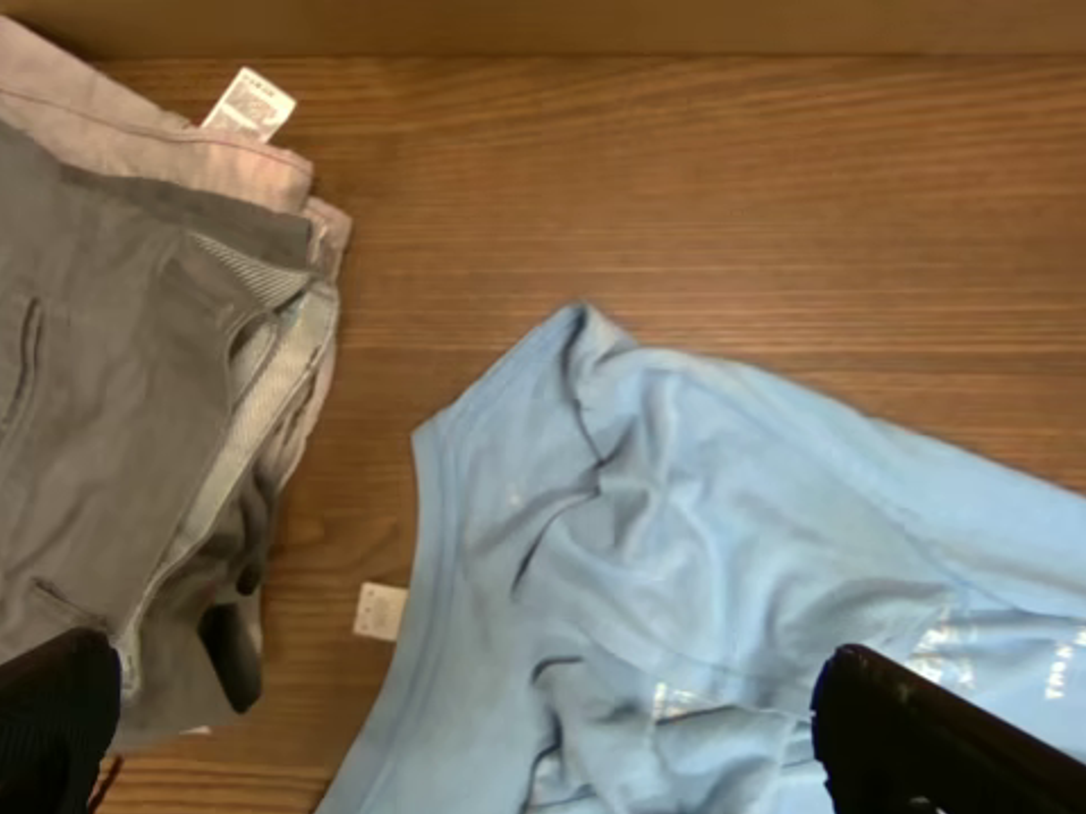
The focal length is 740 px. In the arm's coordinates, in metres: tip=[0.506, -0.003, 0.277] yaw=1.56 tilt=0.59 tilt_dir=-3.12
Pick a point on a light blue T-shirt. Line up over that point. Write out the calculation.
Light blue T-shirt: at (692, 529)
Where the gripper would land: (481, 551)
Error right in the picture: about 0.104 m
Error up in the picture: about 0.012 m
Picture right, in the arm's axes = (cos(yaw), sin(yaw)) = (cos(1.56), sin(1.56)) = (0.011, 1.000)
Picture up, in the arm's axes = (-sin(yaw), cos(yaw)) = (-1.000, 0.011)
Move = error right * picture right + error up * picture up = 0.104 * (0.011, 1.000) + 0.012 * (-1.000, 0.011) = (-0.011, 0.104) m
New position = tip + move = (0.506, -0.003) + (-0.011, 0.104) = (0.495, 0.101) m
Distance to move = sqrt((-0.011)^2 + 0.104^2) = 0.105 m
Lined up before moving (within 0.02 m)? 0.105 >= 0.02, so no
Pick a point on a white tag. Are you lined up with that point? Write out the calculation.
White tag: at (255, 105)
Where the gripper would land: (481, 551)
Error right in the picture: about -0.127 m
Error up in the picture: about 0.241 m
Picture right, in the arm's axes = (cos(yaw), sin(yaw)) = (cos(1.56), sin(1.56)) = (0.011, 1.000)
Picture up, in the arm's axes = (-sin(yaw), cos(yaw)) = (-1.000, 0.011)
Move = error right * picture right + error up * picture up = -0.127 * (0.011, 1.000) + 0.241 * (-1.000, 0.011) = (-0.242, -0.124) m
New position = tip + move = (0.506, -0.003) + (-0.242, -0.124) = (0.264, -0.127) m
Distance to move = sqrt((-0.242)^2 + (-0.124)^2) = 0.272 m
Lined up (within 0.02 m)? 0.272 >= 0.02, so no
